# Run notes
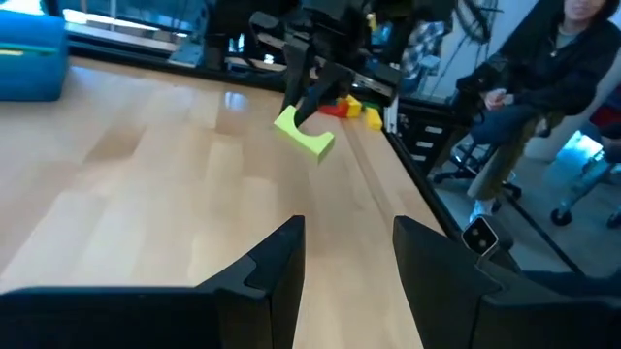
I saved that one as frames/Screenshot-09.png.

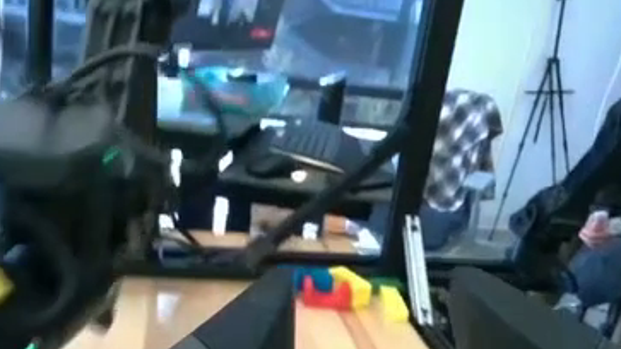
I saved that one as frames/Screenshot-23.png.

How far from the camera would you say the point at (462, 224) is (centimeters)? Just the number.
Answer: 268.0
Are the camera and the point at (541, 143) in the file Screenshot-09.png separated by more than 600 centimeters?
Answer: no
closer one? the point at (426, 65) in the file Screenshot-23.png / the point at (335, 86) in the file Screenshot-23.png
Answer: point at (426, 65) in the file Screenshot-23.png
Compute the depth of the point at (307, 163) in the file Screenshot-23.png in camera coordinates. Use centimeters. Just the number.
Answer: 111.5
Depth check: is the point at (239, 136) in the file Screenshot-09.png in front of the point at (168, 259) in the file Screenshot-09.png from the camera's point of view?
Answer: no
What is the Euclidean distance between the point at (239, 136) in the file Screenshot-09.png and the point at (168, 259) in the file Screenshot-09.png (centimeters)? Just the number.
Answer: 24.7
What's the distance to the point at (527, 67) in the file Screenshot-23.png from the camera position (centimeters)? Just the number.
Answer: 356.0
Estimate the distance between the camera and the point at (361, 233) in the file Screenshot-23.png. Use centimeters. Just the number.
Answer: 104.6
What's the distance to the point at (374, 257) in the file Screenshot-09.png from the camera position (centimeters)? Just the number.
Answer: 37.1
